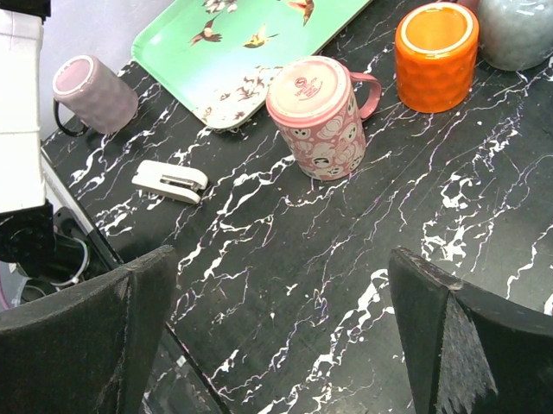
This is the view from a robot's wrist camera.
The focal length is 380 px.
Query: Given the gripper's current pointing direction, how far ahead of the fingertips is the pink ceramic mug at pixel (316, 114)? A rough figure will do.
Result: 0.21 m.
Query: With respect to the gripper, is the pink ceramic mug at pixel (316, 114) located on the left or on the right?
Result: Right.
